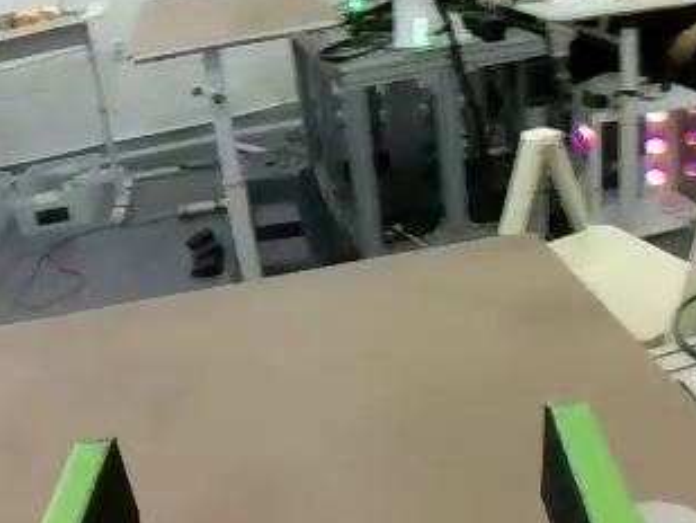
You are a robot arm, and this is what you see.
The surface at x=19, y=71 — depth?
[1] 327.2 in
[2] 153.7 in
[2] 153.7 in
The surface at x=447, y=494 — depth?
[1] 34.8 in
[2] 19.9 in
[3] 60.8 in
[2] 19.9 in
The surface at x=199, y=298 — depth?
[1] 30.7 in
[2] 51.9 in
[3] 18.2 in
[1] 30.7 in
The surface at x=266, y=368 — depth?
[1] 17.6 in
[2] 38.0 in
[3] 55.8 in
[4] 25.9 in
[4] 25.9 in
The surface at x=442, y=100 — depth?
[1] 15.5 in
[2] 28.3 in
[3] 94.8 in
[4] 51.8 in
[3] 94.8 in
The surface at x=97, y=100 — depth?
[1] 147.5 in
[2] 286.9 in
[1] 147.5 in
